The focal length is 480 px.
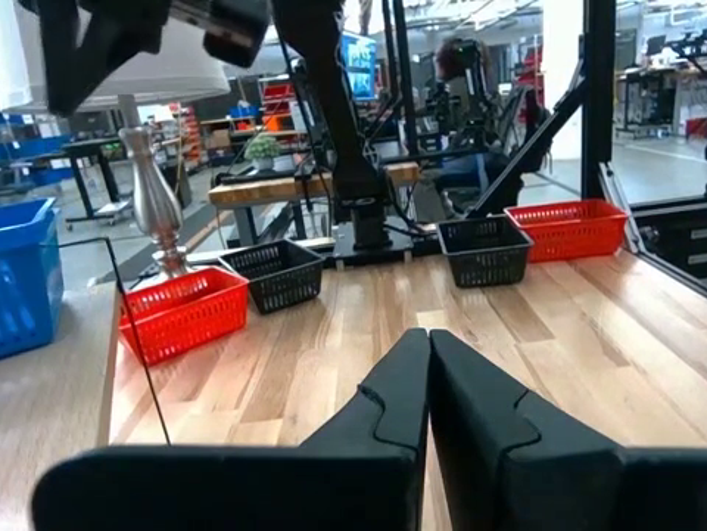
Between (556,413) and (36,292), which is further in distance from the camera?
(36,292)

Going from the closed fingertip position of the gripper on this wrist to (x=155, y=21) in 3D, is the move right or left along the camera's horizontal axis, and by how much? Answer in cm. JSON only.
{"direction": "left", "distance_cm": 12.9}

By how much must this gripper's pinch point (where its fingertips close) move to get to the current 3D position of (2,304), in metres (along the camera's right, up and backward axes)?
(-0.229, -0.003, -0.193)

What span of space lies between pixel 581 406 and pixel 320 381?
24.1 centimetres

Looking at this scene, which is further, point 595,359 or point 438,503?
point 595,359

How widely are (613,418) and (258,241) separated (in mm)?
1769

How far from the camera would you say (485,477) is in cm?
6.3

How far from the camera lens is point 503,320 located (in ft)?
1.744

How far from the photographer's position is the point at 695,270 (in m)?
0.754

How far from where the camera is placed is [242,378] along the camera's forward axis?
0.501 metres

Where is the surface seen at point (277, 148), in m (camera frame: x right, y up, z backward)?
(-0.358, 0.561, -2.327)

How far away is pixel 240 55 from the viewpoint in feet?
0.963

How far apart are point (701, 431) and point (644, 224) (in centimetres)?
50.3

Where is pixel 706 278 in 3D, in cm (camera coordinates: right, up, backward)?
(59.9, -2.1, -75.8)

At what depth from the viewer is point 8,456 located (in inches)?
7.70

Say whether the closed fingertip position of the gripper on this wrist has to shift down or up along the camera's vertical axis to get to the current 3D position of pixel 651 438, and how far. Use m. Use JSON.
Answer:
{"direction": "down", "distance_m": 0.108}

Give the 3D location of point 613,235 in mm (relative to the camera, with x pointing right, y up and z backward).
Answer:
(371, 43, -650)

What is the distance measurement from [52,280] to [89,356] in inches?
3.31

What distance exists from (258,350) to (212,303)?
83 millimetres

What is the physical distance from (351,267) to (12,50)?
48.4cm

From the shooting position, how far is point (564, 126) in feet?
2.486

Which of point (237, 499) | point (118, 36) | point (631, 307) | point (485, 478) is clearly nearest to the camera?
point (237, 499)

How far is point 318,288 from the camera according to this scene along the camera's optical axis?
26.57 inches

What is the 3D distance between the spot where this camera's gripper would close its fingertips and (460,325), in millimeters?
442

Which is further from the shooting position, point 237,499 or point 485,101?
point 485,101

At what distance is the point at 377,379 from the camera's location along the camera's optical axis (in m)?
0.077

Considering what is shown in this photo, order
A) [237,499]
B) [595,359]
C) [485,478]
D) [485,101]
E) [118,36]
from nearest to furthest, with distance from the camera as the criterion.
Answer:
[237,499] < [485,478] < [118,36] < [595,359] < [485,101]
